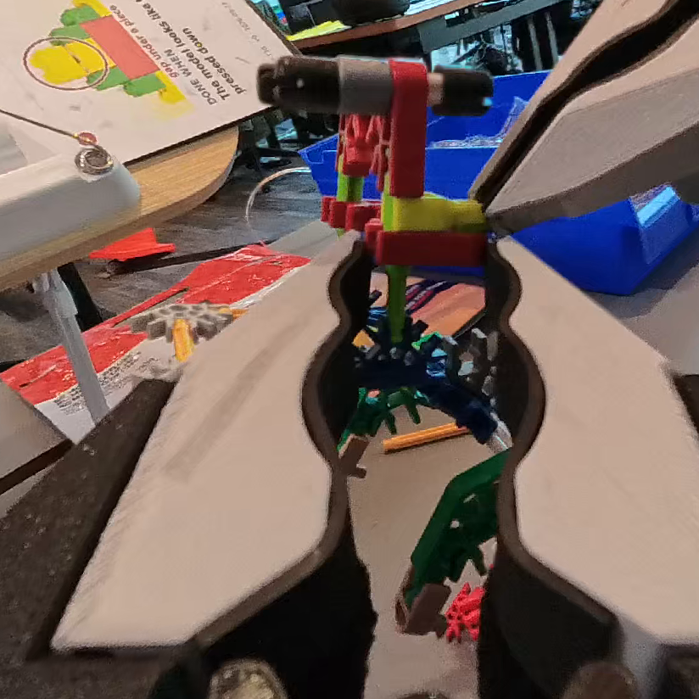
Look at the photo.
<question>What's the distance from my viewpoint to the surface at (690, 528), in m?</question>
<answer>Depth: 0.070 metres.</answer>
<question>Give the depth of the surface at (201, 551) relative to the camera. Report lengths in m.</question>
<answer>It's about 0.074 metres away.</answer>
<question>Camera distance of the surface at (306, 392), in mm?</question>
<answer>Roughly 93 millimetres.</answer>
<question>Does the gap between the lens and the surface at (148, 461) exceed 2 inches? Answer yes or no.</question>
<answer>Yes.</answer>
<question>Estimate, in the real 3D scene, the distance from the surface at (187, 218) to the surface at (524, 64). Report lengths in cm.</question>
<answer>Estimated: 205.1 centimetres.</answer>
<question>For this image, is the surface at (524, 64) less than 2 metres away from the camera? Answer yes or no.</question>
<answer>No.</answer>
